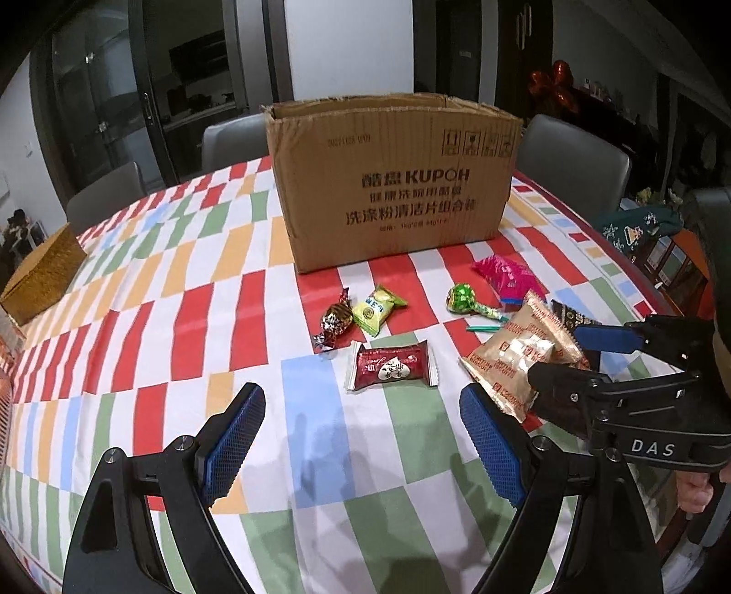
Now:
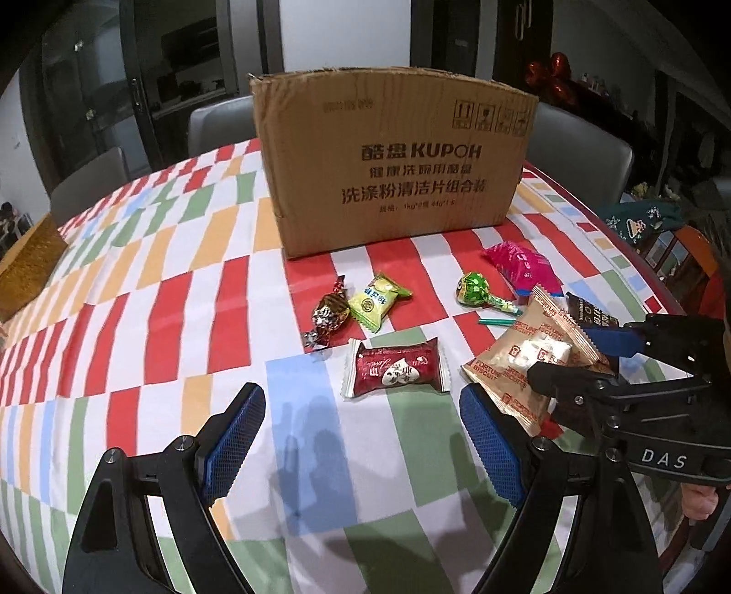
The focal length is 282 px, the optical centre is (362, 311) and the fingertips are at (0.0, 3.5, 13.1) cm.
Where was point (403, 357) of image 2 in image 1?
[396, 356]
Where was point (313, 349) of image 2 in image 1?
[321, 350]
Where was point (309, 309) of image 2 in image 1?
[318, 316]
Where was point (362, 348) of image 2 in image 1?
[362, 348]
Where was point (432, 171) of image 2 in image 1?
[425, 194]
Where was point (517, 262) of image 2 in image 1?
[501, 274]
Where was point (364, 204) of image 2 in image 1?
[365, 225]
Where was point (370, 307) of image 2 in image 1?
[370, 315]
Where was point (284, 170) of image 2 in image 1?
[295, 197]
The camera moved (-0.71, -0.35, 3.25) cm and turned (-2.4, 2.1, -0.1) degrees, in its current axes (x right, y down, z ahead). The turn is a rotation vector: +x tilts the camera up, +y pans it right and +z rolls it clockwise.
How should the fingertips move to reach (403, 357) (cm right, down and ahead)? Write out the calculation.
Match in image 1: (396, 356)
Lens distortion: small
Without the rotation = (396, 356) rotated by (2.4, -2.1, 0.1) degrees = (385, 344)
Parallax in x = 385 - 403 = -18 px
Pixels from centre = 385 - 362 = 23 px
Depth = (focal length × move right - pixels from centre × move ahead) / parallax = (282 × (-0.71) - 23 × 3.25) / (-18) = (-200.22 - 74.75) / (-18) = -274.97 / (-18) = 15.3 cm
Right of the camera = (x - centre x) × depth / focal length = (403 - 362) × 15.3 / 282 = 2.2 cm
Down from the camera = (y - centre y) × depth / focal length = (357 - 311) × 15.3 / 282 = 2.5 cm
Offset = (right, down, depth) - fingertips = (2.2, 2.5, 15.3) - (0.0, 3.5, 13.1) = (2.2, -1.0, 2.2) cm
Between the fingers? no
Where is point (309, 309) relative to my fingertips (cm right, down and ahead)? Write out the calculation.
Match in image 1: (318, 316)
Lens distortion: small
Without the rotation = (318, 316) rotated by (2.4, -2.1, 0.1) degrees = (307, 304)
Parallax in y = 304 - 309 = -5 px, too small to triangulate
Depth ≈ 20.5 cm
Right of the camera = (x - centre x) × depth / focal length = (309 - 362) × 20.5 / 282 = -3.9 cm
Down from the camera = (y - centre y) × depth / focal length = (309 - 311) × 20.5 / 282 = -0.1 cm
Offset = (right, down, depth) - fingertips = (-3.9, -0.1, 20.5) - (0.0, 3.5, 13.1) = (-3.9, -3.6, 7.4) cm
Between the fingers? no
